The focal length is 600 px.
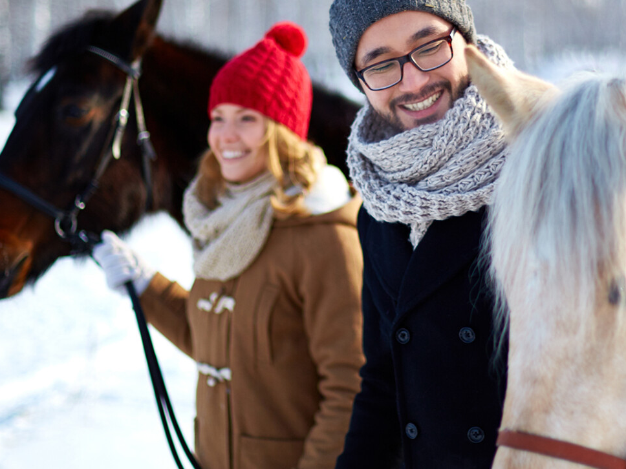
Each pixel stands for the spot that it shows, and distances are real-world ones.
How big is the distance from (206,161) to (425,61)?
1.25 meters

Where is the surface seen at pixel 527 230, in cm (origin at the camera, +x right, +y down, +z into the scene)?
(34, -1, 91)

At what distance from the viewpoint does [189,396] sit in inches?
179

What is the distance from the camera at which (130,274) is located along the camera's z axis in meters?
2.55

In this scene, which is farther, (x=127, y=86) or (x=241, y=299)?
(x=127, y=86)

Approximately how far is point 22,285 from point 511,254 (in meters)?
2.42

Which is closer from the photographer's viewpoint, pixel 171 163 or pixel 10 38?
pixel 171 163

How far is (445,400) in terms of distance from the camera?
136 cm

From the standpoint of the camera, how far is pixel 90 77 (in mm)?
2857

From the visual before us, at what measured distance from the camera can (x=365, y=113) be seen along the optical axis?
69.8 inches

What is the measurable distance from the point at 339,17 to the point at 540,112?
0.76 m

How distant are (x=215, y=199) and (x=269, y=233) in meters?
0.45

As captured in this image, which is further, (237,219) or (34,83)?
(34,83)

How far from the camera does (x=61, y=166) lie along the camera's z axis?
9.17ft

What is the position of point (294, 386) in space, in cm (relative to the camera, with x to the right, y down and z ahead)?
(-5, 50, 201)

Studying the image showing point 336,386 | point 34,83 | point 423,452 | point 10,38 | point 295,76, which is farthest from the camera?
point 10,38

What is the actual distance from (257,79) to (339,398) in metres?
1.20

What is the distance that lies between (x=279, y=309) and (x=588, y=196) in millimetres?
1293

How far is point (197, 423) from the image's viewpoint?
7.79 ft

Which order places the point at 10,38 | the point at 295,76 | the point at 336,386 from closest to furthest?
the point at 336,386, the point at 295,76, the point at 10,38

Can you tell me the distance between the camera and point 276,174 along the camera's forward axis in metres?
2.15

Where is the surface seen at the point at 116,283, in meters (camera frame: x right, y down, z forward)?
(-0.76, 0.20, 2.54)

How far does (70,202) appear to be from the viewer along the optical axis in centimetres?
284
